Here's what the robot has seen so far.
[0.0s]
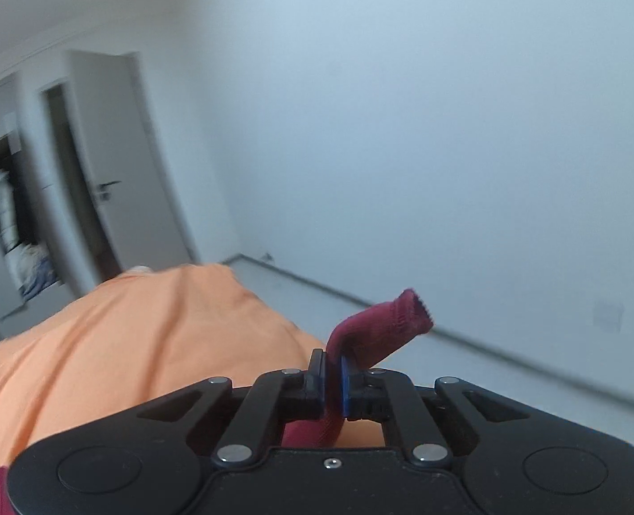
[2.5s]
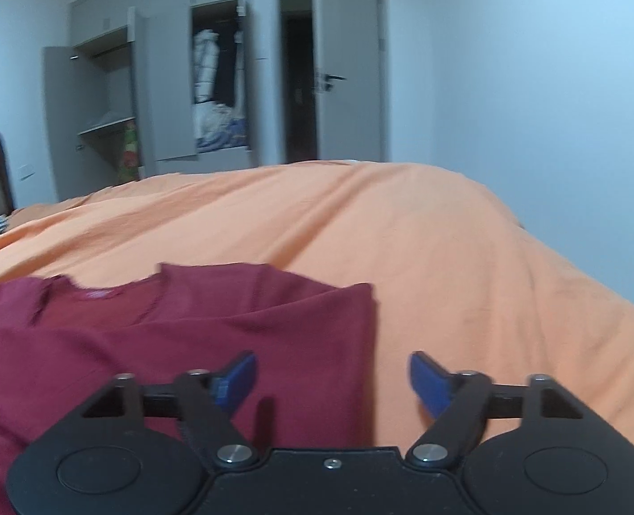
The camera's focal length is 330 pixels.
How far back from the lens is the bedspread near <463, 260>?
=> Approximately 0.27 meters.
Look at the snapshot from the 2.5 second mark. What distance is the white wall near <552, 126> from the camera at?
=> I'd estimate 1.11 meters.
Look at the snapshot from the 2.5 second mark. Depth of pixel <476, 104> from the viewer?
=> That's 1.71 meters.
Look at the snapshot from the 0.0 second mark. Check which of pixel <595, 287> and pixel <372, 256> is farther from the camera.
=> Pixel <372, 256> is the more distant one.
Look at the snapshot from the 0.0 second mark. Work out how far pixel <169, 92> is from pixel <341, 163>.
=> It's about 1.80 meters.
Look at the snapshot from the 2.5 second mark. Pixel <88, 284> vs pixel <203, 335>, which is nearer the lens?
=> Pixel <203, 335> is in front.
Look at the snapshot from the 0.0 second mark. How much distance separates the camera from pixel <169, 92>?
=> The camera is 2.21 meters from pixel <169, 92>.
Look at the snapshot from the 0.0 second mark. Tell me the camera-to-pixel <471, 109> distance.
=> About 0.80 meters from the camera.
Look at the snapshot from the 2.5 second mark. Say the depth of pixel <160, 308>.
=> I'd estimate 0.25 meters.
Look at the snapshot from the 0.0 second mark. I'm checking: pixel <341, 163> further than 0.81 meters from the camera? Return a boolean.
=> true
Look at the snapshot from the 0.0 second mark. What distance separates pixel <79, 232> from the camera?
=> That's 2.02 meters.
